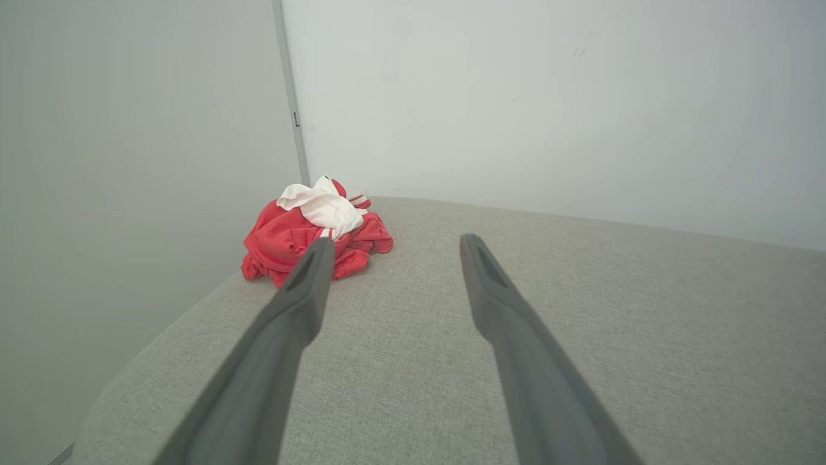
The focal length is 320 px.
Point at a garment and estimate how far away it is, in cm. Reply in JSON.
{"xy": [285, 231], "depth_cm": 35.6}
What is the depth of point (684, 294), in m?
0.311
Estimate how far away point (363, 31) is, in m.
0.691
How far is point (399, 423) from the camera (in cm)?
21.8
